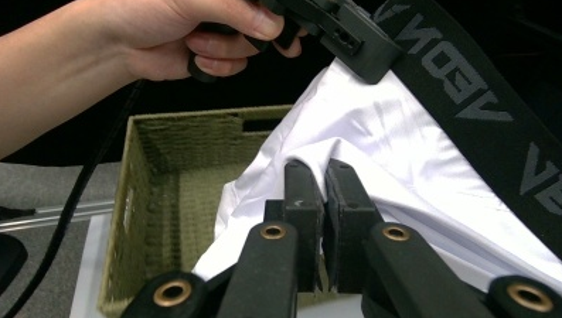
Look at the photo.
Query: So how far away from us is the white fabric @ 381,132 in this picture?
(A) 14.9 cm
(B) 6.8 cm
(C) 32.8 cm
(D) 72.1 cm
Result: A
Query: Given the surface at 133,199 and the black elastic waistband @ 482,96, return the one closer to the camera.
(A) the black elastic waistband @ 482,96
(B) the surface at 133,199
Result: A
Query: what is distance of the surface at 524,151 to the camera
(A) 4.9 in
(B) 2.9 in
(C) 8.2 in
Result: A
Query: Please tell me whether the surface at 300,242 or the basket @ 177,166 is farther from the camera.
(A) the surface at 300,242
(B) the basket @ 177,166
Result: B
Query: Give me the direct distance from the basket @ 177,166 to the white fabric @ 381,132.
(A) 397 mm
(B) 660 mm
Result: A
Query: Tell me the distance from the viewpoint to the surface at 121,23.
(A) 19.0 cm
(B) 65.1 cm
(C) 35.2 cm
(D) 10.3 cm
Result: A
